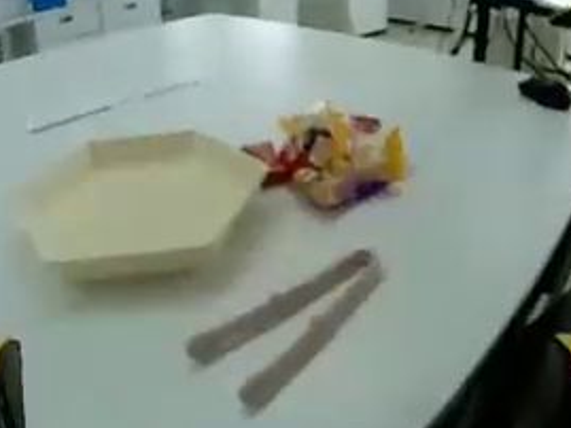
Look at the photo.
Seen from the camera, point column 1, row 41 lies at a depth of 100 inches.
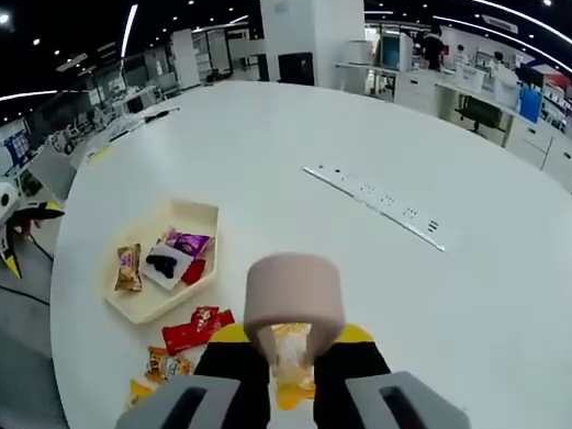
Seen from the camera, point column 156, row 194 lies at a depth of 18 inches.
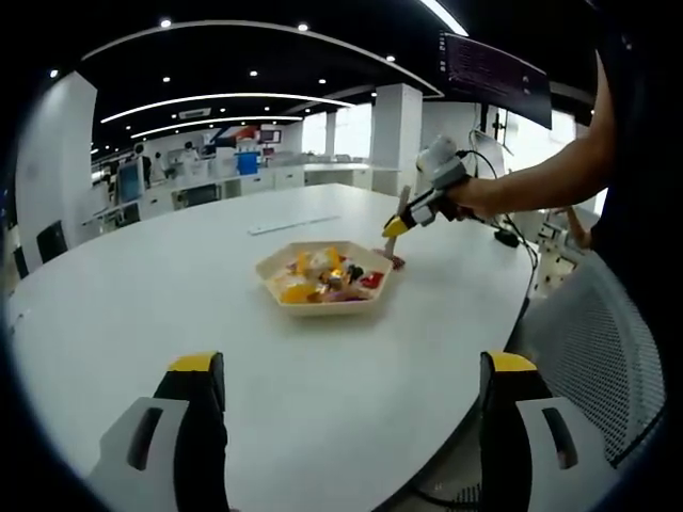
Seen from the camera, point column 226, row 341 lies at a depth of 9 inches.
